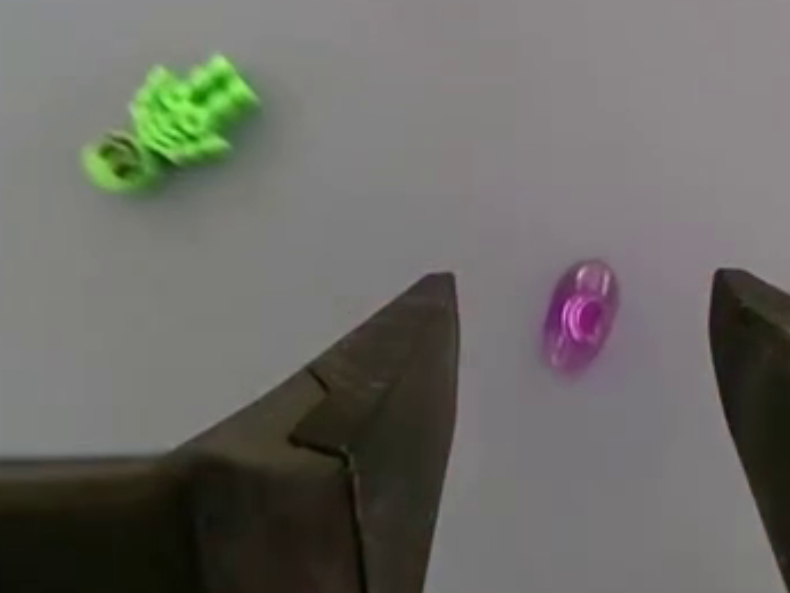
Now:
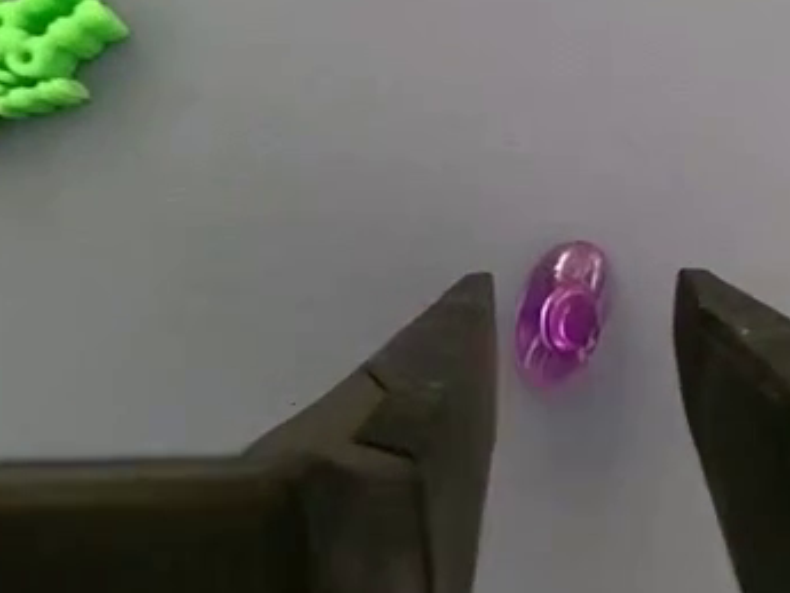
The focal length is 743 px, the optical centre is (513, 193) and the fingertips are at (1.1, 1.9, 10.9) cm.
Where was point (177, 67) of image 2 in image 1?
[299, 129]
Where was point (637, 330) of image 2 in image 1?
[641, 330]
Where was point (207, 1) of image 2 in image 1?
[319, 80]
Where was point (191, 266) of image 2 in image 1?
[306, 277]
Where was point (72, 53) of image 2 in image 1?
[224, 119]
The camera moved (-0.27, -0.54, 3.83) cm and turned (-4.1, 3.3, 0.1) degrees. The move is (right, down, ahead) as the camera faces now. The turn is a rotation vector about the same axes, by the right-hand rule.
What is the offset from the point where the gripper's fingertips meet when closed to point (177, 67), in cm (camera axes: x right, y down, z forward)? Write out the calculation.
Same point in image 1: (299, 129)
Lens distortion: small
Without the rotation = (299, 129) rotated by (4.1, -3.3, -0.1) degrees = (250, 74)
Parallax in x = 250 - 177 = 73 px
Pixels from centre = 250 - 513 = -263 px
Depth = (focal length * move right - pixels from centre * move ahead) / parallax = (743 * (-0.27) - (-263) * 3.83) / 73 = (-200.61 - (-1007.29)) / 73 = 806.68 / 73 = 11.1 cm
Right of the camera = (x - centre x) * depth / focal length = (177 - 513) * 11.1 / 743 = -5.0 cm
Down from the camera = (y - centre y) * depth / focal length = (67 - 193) * 11.1 / 743 = -1.9 cm
From the fingertips = (right, down, depth) - fingertips = (-5.0, -1.9, 11.1) - (1.1, 1.9, 10.9) = (-6.1, -3.8, 0.2) cm
Between the fingers? no
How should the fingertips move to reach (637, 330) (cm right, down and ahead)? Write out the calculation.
Same point in image 1: (641, 330)
Lens distortion: small
Without the rotation = (641, 330) rotated by (4.1, -3.3, -0.1) degrees = (596, 275)
Parallax in y = 275 - 330 = -55 px
Pixels from centre = 275 - 193 = 82 px
Depth = (focal length * move down - pixels from centre * move ahead) / parallax = (743 * (-0.54) - 82 * 3.83) / (-55) = (-401.22 - 314.06) / (-55) = -715.28 / (-55) = 13.0 cm
Right of the camera = (x - centre x) * depth / focal length = (637 - 513) * 13.0 / 743 = 2.2 cm
Down from the camera = (y - centre y) * depth / focal length = (330 - 193) * 13.0 / 743 = 2.4 cm
From the fingertips = (right, down, depth) - fingertips = (2.2, 2.4, 13.0) - (1.1, 1.9, 10.9) = (1.1, 0.5, 2.1) cm
Between the fingers? no
